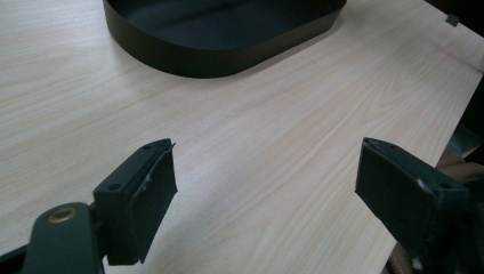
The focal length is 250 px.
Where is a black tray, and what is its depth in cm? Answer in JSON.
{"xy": [196, 38], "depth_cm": 23.1}
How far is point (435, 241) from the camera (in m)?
0.065
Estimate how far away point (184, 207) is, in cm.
14.6
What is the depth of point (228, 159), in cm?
17.1
